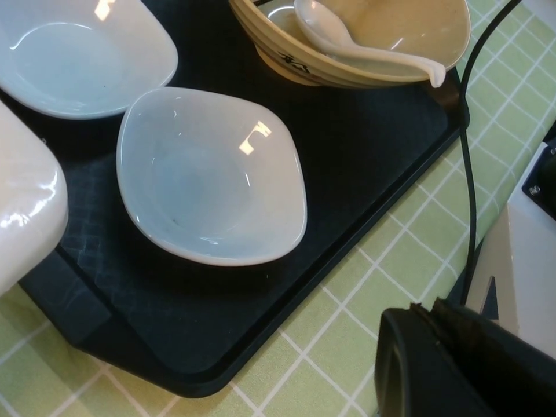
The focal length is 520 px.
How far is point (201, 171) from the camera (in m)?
0.355
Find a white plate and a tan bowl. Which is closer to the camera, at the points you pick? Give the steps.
White plate: pixel (211, 172), depth ≈ 35.7 cm
Tan bowl: pixel (419, 28), depth ≈ 44.1 cm
Compare the depths: 35.7 < 44.1
Answer: white plate
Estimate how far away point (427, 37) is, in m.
0.432
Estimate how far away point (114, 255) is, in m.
0.314
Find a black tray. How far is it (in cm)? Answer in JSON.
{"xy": [174, 317], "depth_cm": 30.8}
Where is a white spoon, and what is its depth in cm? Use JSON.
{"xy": [321, 25], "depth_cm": 44.1}
